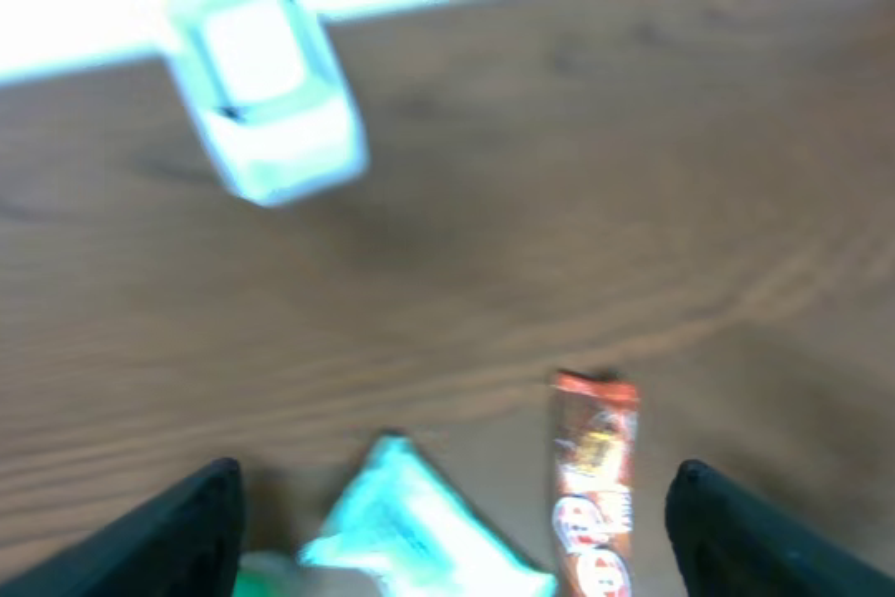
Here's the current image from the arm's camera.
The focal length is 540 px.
Operator: Up or down, and how much, to bring the fingers in line with the green packet in the wrist camera picture?
Robot: 19.8 centimeters down relative to the gripper axis.
Operator: The red snack pack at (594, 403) is to the right of the end effector, true?
Robot: yep
Operator: What lateral offset separates the green packet from the gripper's fingertips?
Robot: Should be 3.0 centimeters to the left.
